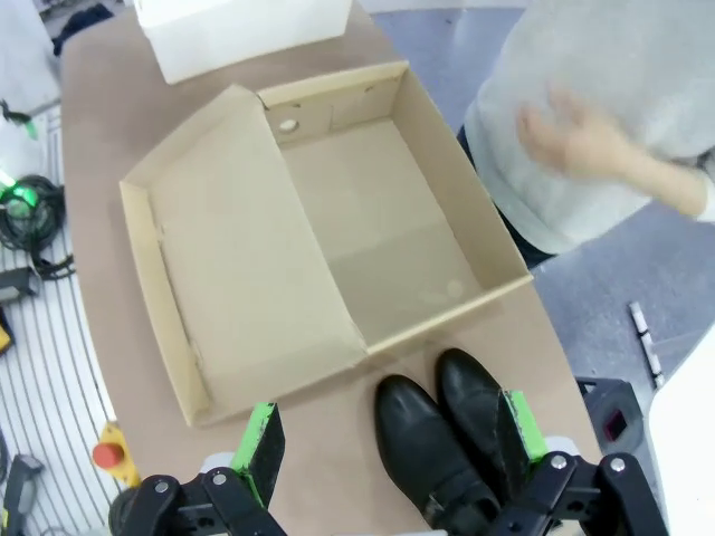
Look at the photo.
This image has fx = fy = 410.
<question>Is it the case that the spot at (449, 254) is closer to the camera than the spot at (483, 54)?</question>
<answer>Yes.</answer>
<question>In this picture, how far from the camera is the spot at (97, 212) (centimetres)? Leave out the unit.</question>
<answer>50.7</answer>
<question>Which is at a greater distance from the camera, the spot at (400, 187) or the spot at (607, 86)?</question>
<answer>spot at (400, 187)</answer>
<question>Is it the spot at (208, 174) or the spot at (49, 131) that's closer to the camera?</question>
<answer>spot at (208, 174)</answer>
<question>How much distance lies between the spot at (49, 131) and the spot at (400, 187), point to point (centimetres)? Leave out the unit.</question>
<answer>71.4</answer>
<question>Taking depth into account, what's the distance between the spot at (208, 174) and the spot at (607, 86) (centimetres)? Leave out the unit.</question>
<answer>47.9</answer>
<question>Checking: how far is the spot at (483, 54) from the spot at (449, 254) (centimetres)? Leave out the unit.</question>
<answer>175.4</answer>
